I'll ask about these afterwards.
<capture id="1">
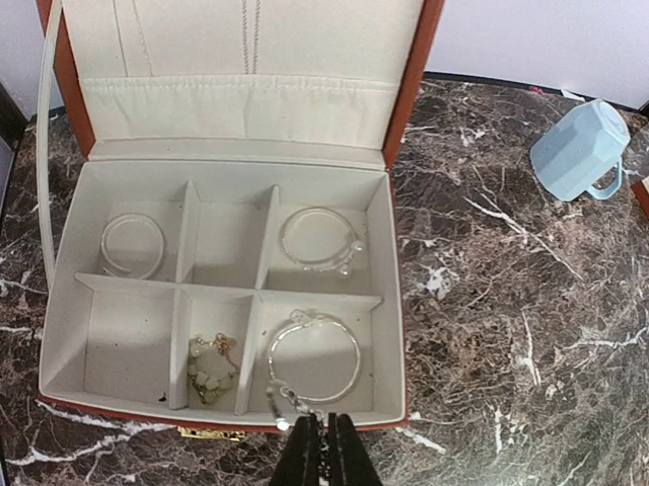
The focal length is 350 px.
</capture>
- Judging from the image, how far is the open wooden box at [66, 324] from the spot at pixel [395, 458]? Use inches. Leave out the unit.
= 10.0
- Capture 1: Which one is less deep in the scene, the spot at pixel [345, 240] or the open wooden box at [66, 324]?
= open wooden box at [66, 324]
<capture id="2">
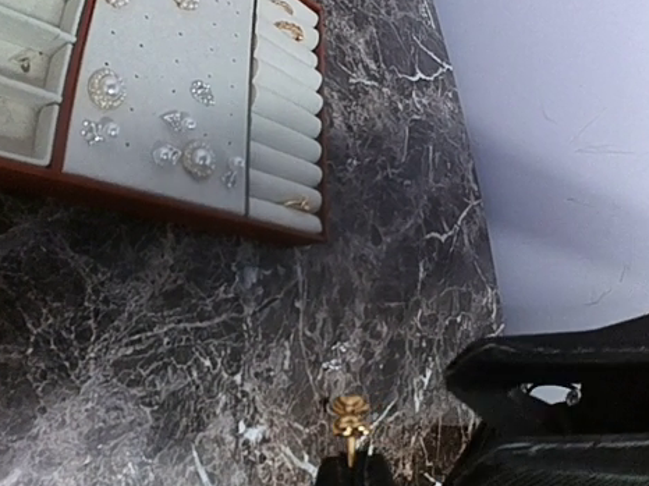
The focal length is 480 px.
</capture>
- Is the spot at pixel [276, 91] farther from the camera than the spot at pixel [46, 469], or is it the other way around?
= spot at pixel [276, 91]
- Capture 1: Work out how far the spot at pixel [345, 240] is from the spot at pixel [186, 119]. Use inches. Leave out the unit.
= 6.0
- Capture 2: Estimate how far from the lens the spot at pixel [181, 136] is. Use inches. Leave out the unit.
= 7.3
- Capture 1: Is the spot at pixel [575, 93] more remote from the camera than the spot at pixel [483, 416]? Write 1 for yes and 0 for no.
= 1
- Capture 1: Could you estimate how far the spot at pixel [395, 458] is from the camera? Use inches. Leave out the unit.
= 8.8
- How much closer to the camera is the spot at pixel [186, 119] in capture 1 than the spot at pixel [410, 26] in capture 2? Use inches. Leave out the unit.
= 10.2
